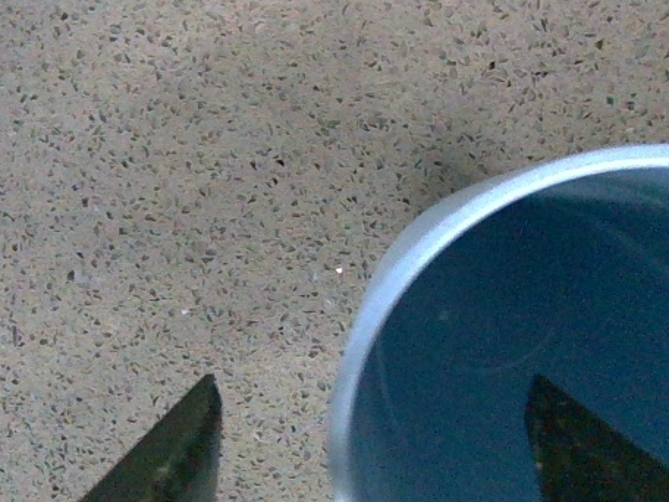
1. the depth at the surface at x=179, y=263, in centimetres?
18.9 centimetres
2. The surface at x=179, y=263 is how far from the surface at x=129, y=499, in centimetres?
12.7 centimetres
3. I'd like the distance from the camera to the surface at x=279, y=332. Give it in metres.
0.188 metres
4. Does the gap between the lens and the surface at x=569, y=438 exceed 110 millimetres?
No
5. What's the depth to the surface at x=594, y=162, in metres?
0.076 metres
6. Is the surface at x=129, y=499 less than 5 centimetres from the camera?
No
